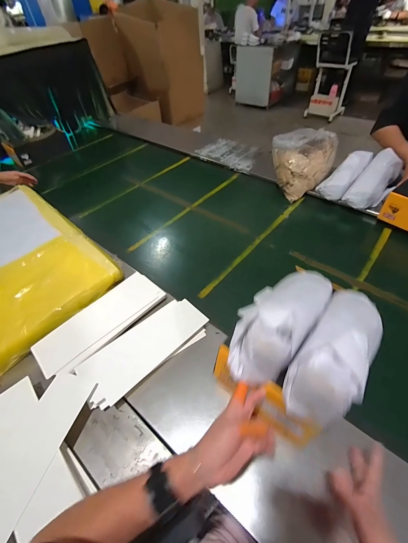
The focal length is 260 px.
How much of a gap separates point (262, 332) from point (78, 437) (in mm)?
475

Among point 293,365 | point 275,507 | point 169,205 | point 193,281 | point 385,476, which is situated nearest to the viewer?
point 293,365

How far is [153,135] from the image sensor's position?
2512 millimetres

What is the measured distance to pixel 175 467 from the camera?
36.4 cm

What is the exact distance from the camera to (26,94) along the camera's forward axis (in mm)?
1571

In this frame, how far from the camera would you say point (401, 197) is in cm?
88.8

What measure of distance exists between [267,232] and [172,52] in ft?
6.973

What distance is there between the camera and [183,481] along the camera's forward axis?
35.1 cm

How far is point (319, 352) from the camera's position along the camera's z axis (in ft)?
1.239

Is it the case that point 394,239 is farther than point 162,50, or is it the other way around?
point 162,50

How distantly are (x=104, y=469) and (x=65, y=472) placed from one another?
2.81 inches

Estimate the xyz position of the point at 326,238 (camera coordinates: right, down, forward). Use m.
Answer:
(0.549, -0.147, 1.148)

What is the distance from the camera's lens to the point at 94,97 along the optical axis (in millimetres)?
1923

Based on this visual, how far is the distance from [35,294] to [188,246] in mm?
536

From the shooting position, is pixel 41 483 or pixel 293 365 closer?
pixel 293 365

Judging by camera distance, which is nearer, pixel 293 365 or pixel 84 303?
pixel 293 365

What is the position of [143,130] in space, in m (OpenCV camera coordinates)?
(-0.564, -1.323, 2.415)

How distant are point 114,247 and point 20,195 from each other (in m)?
0.457

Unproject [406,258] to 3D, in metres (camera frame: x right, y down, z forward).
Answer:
(0.805, -0.053, 1.023)

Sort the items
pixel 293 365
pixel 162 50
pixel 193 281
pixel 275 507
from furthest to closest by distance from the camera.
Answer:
pixel 162 50 > pixel 193 281 > pixel 275 507 > pixel 293 365

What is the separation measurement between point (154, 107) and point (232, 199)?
1.486 meters

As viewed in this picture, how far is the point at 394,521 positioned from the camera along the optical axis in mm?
466

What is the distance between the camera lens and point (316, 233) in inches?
45.90
